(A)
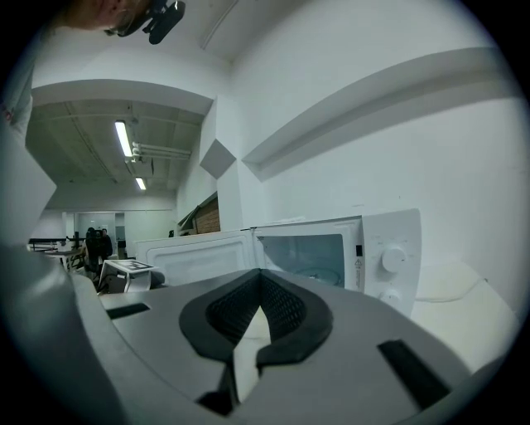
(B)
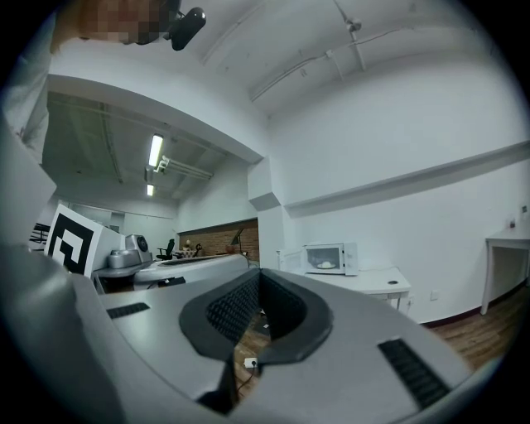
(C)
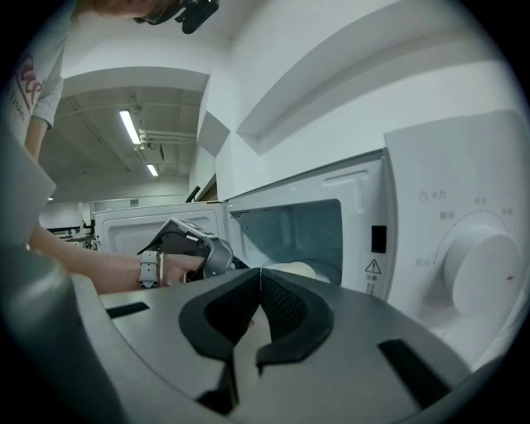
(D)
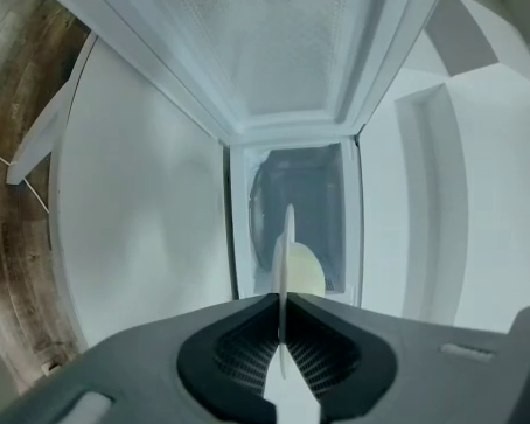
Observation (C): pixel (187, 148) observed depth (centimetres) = 322.6
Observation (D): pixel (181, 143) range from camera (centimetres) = 20.5
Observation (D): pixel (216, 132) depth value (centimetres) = 25.9
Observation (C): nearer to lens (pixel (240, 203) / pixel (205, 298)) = pixel (205, 298)
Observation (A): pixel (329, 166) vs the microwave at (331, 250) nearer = microwave at (331, 250)
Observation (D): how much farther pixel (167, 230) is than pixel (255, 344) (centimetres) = 10.4
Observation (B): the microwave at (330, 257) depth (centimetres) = 92.5
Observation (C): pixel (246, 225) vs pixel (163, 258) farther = pixel (246, 225)
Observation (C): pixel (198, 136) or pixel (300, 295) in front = pixel (300, 295)
